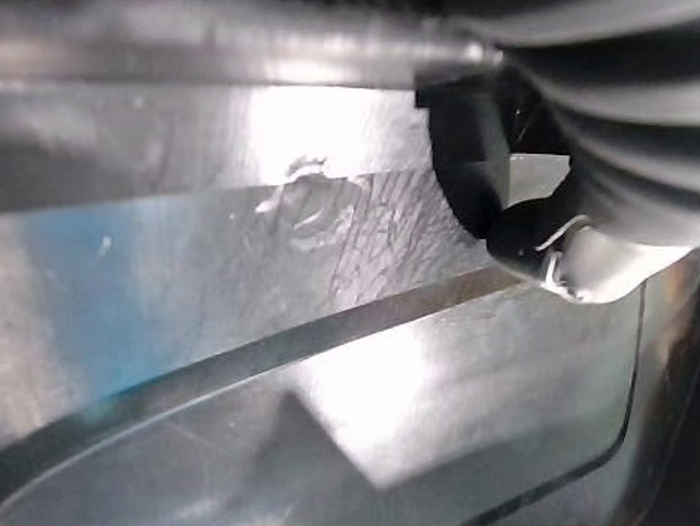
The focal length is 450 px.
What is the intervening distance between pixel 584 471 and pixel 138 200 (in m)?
0.200

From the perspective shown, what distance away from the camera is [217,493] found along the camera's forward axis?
0.369 feet

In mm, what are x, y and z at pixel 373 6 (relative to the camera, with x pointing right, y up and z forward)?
(4, 38, 67)

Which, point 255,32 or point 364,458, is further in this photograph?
point 364,458

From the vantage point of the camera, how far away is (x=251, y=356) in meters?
0.101

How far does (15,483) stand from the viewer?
3.71 inches

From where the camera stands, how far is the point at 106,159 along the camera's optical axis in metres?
0.076

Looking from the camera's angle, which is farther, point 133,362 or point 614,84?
point 133,362

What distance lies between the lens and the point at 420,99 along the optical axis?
0.085m

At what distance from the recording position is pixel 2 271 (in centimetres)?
7.9

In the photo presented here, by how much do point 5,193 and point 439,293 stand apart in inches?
3.44

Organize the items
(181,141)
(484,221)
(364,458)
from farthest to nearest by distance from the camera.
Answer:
(364,458), (484,221), (181,141)

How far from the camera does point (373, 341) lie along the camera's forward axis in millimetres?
112

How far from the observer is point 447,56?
0.240 ft

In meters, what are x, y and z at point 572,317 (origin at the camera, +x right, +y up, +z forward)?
(0.071, -0.017, 0.138)

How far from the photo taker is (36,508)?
0.320 feet

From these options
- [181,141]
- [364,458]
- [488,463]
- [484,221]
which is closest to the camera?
[181,141]

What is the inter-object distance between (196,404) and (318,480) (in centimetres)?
4.4

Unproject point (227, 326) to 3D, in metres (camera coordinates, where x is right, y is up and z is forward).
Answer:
(-0.026, -0.013, 0.097)

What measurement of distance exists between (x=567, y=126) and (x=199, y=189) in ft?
0.203

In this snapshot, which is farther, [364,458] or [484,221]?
[364,458]

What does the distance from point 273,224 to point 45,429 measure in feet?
0.197

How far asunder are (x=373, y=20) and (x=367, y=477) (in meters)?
0.117
